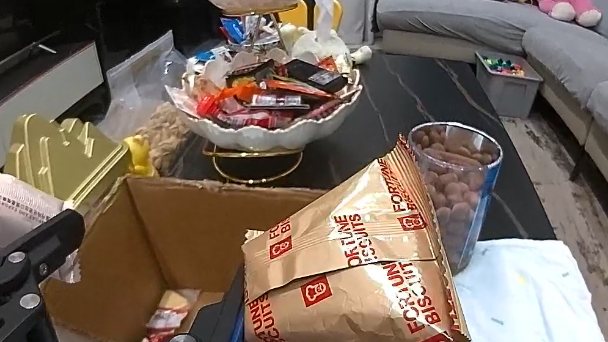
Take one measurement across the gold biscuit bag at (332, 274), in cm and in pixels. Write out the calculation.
True size: about 4.9 cm
Edge pixels: (245, 302), (440, 240)
Size in pixels = sqrt((440 - 245)^2 + (302 - 240)^2) = 205 px
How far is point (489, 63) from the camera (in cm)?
161.2
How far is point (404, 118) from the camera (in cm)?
69.0
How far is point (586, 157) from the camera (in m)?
1.172
